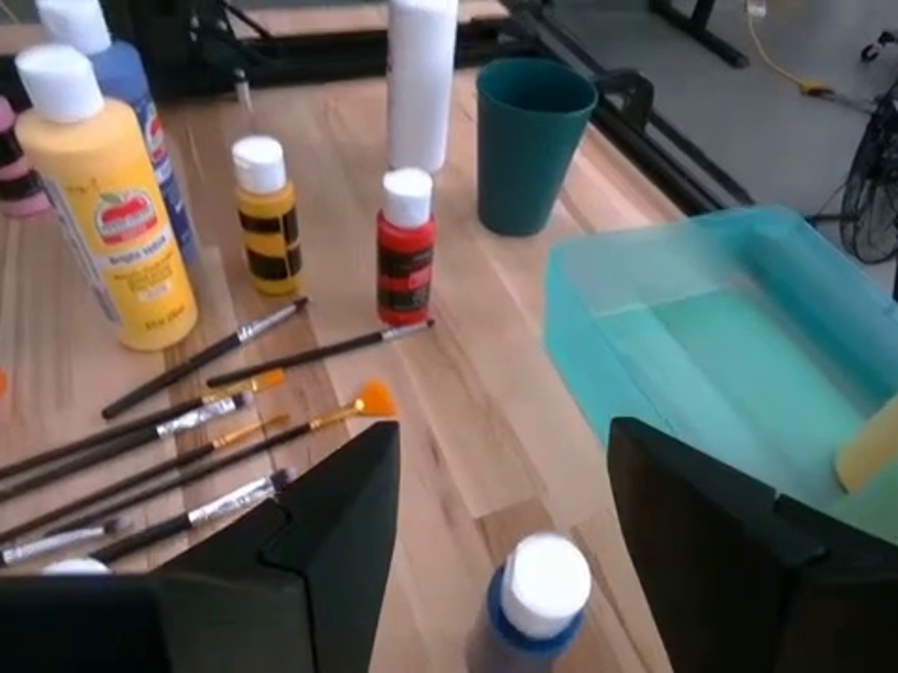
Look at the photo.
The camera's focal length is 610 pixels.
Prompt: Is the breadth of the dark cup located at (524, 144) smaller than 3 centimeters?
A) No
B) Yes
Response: A

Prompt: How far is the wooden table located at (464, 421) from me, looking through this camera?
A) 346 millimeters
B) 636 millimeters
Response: A

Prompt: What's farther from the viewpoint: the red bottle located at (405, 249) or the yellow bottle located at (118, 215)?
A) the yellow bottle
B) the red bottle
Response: B

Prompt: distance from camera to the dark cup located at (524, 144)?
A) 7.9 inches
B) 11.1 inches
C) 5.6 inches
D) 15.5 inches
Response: D

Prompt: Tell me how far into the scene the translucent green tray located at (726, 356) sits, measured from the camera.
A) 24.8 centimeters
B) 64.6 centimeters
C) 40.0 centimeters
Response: C

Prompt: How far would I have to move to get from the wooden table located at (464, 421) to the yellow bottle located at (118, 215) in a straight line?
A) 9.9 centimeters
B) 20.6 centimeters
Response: B

